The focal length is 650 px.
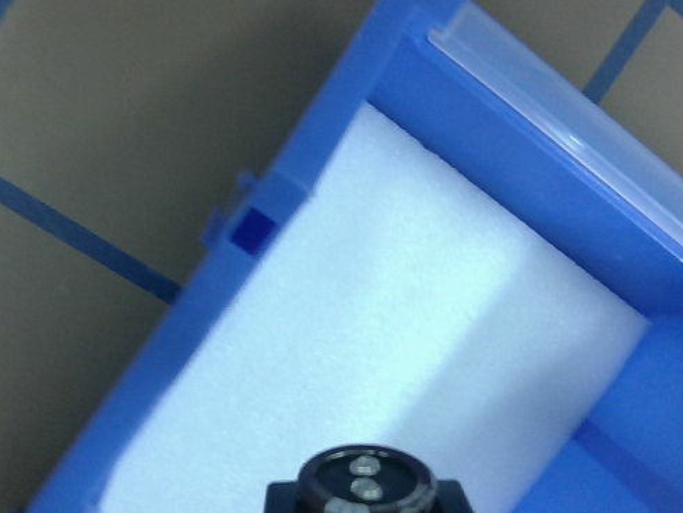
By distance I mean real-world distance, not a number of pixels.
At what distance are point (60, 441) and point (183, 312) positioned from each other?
15.2 cm

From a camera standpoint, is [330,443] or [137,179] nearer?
[137,179]

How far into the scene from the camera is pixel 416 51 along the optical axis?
0.763 ft

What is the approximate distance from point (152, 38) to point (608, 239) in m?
0.212

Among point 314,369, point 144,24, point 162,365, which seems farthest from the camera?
point 314,369

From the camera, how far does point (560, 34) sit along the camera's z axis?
30.0 centimetres

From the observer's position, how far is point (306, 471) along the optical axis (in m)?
0.137

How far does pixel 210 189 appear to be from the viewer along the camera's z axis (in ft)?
0.945

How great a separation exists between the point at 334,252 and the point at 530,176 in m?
0.090

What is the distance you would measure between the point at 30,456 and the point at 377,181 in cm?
20.7

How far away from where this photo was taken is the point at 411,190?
0.296 metres

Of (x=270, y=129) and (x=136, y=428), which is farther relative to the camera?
(x=270, y=129)

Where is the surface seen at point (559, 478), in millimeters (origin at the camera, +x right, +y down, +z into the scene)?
(107, 110, 319)

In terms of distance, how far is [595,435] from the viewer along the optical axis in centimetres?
31.5

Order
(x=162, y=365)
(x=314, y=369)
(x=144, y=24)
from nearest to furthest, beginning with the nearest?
(x=162, y=365)
(x=144, y=24)
(x=314, y=369)

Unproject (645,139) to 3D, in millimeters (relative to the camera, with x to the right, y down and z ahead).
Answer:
(145, -56, 315)

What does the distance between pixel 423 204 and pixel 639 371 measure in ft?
0.433

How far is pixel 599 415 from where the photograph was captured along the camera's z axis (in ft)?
1.045

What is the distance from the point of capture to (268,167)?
290 millimetres

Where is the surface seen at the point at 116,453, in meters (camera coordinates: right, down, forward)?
(-0.067, 0.059, 0.188)

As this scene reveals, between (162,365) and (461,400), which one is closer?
(162,365)

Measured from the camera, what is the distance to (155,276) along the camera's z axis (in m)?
0.289

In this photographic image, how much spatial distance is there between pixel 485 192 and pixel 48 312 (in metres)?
0.206
